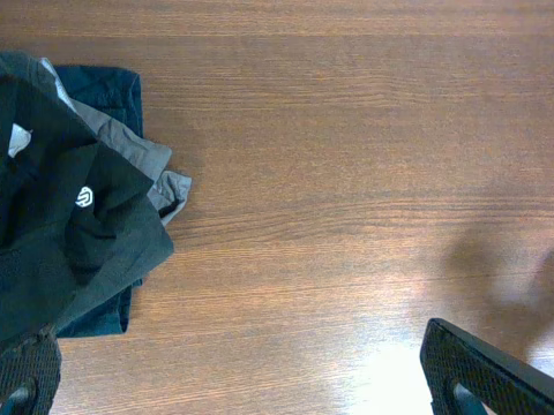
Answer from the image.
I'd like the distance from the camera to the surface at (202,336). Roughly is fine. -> 17in
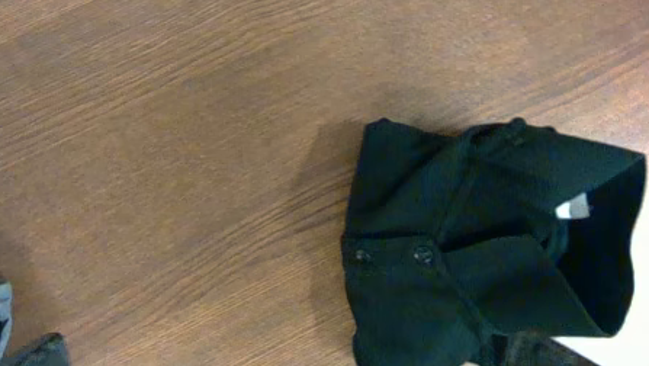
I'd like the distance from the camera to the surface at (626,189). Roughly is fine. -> 13in
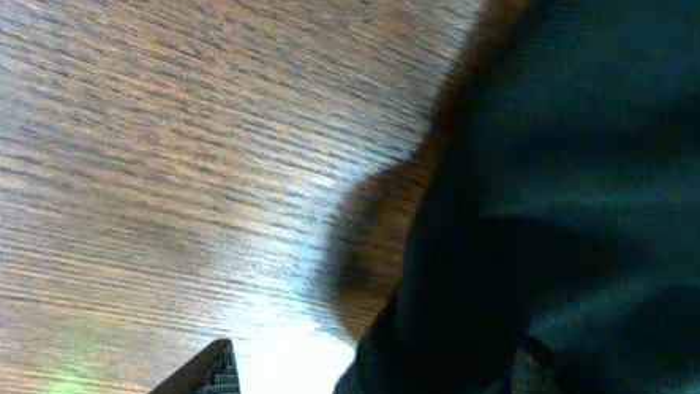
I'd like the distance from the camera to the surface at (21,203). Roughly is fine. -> 3in
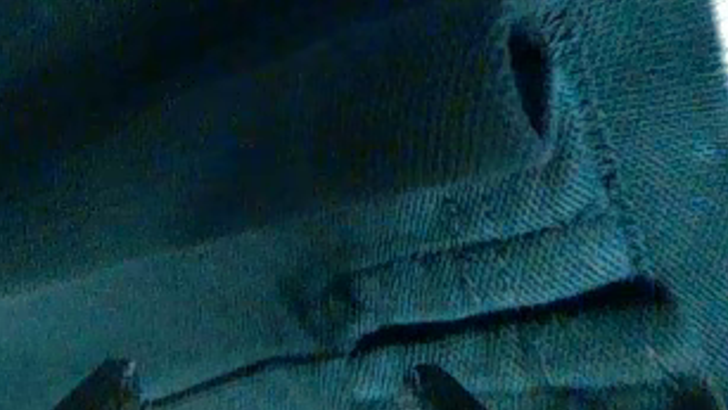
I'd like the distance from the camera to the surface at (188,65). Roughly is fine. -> 4in
